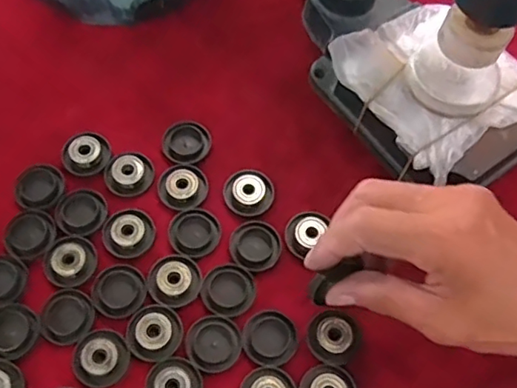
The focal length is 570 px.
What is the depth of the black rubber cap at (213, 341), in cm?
34.2
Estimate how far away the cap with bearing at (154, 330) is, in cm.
34.2
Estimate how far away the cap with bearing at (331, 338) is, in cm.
34.2
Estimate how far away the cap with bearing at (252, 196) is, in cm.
38.4
